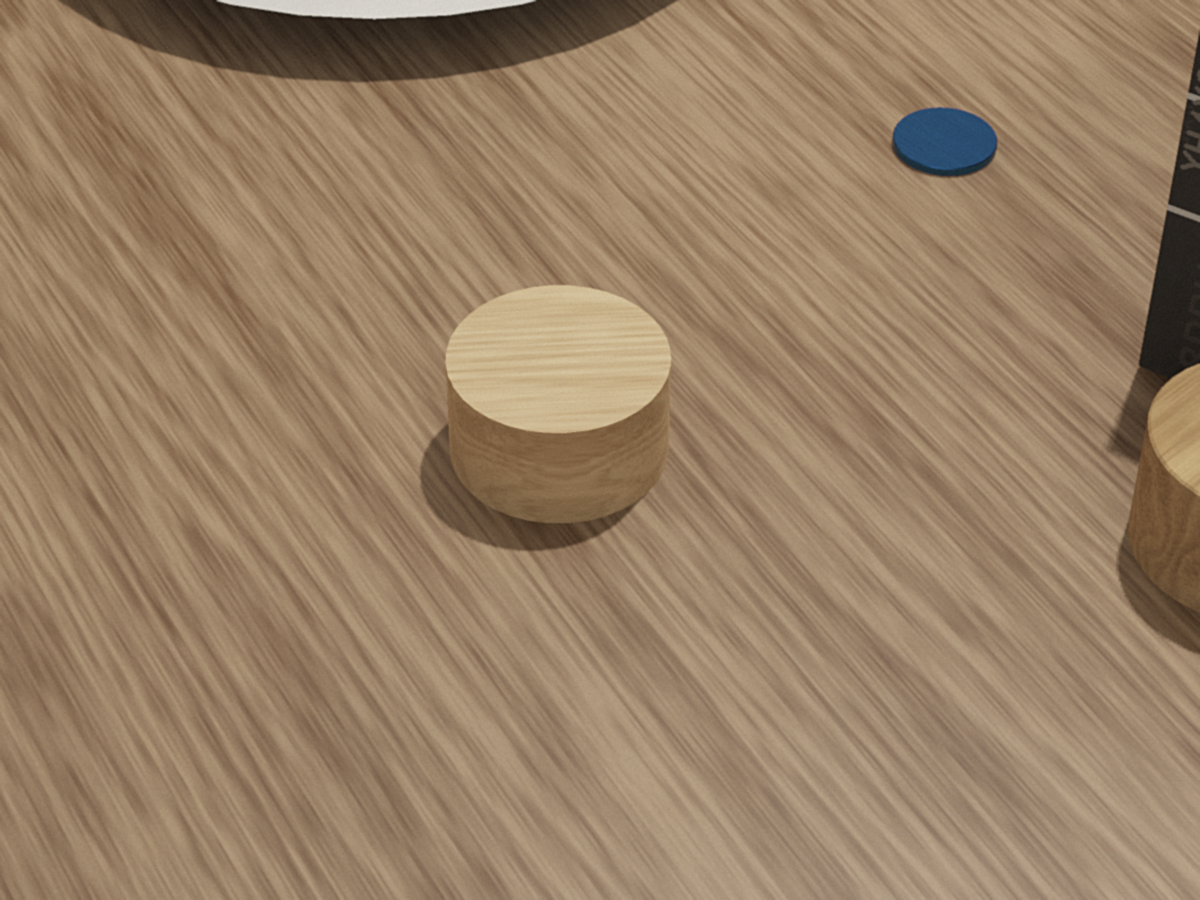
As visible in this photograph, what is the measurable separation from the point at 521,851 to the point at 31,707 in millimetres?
84

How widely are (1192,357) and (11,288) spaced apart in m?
0.220

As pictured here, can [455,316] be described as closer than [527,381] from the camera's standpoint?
No

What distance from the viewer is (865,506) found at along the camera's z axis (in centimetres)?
46.8

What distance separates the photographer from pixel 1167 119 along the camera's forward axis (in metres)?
0.551

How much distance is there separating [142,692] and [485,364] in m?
0.081

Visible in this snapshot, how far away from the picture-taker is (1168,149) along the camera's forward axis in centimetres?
54.4

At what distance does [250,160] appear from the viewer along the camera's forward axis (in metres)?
0.540

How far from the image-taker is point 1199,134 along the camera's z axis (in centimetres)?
45.6

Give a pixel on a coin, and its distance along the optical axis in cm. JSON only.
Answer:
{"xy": [944, 141], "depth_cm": 54.2}

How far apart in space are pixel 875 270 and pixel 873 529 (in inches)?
2.78

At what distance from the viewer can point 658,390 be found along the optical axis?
458 millimetres

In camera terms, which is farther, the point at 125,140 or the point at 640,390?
the point at 125,140

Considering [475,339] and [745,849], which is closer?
[745,849]

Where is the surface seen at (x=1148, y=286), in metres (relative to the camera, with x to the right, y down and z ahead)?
(0.104, -0.031, 0.512)

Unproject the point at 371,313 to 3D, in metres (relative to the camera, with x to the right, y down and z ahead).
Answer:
(-0.043, -0.026, 0.506)

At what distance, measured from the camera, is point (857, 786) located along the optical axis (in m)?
0.422

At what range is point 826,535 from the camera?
463 millimetres
